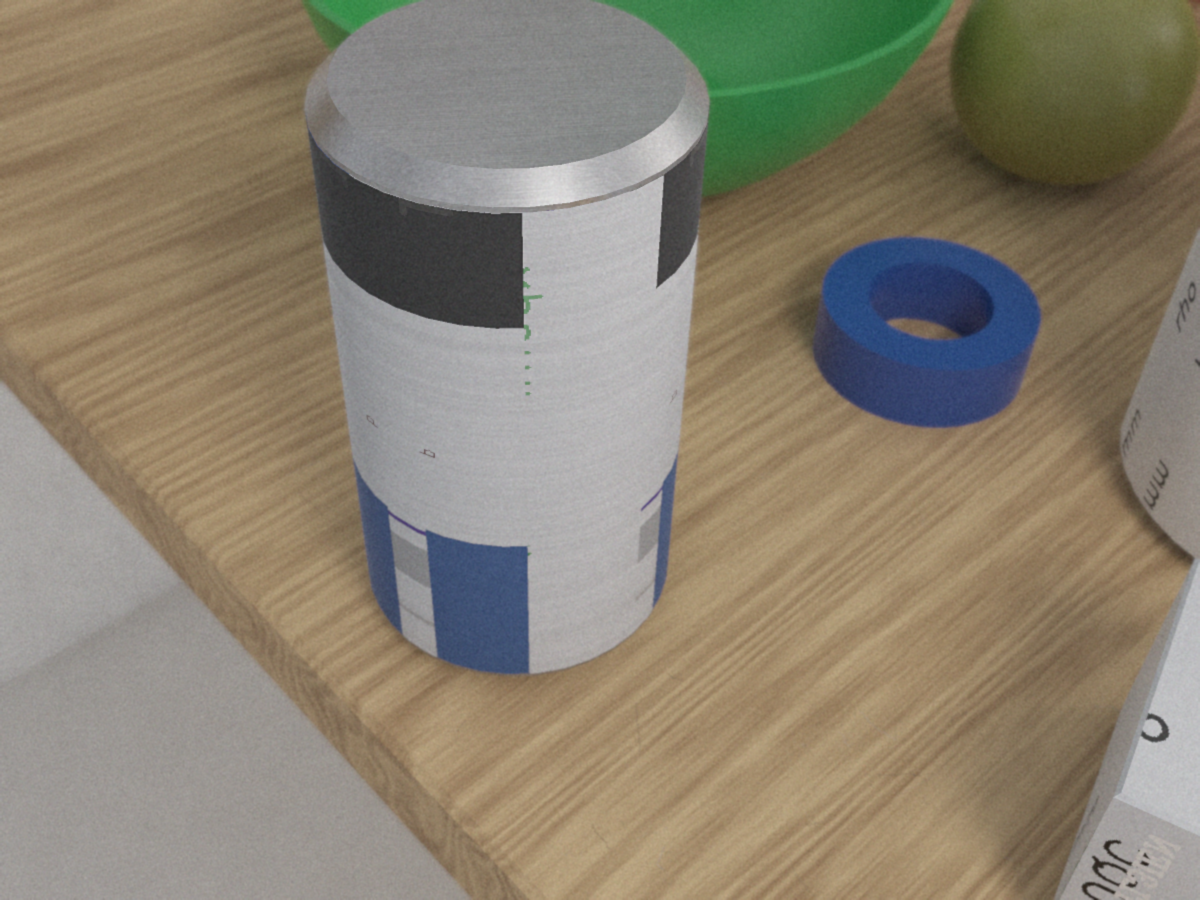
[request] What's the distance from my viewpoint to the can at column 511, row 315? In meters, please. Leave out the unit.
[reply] 0.22
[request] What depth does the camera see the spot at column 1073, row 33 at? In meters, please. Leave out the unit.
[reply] 0.38
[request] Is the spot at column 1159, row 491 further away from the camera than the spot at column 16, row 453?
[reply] no
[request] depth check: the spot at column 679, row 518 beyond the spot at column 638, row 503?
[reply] yes
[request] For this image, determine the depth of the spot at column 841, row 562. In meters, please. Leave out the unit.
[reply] 0.31
